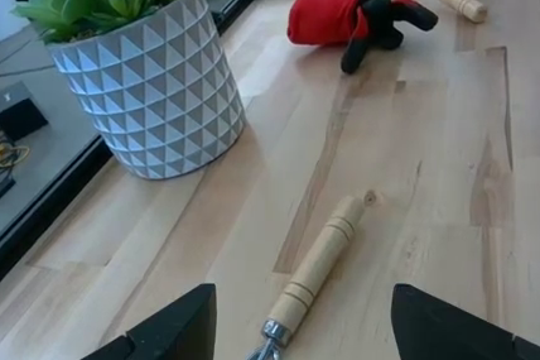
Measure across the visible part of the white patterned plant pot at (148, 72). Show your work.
Actual span ~ 12.0 cm
Edges: (128, 26), (181, 173)
Span in pixels = sqrt((181 - 128)**2 + (173 - 26)**2) = 156 px
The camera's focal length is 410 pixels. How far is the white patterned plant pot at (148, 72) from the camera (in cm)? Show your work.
Distance from the camera = focal length * actual span / span in pixels = 410 * 12.0 / 156 = 31.5 cm
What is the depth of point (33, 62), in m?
4.335
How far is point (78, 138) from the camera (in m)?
2.761
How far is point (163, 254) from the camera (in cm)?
29.3
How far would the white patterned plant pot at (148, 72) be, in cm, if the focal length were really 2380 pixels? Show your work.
Distance from the camera = focal length * actual span / span in pixels = 2380 * 12.0 / 156 = 183.1 cm
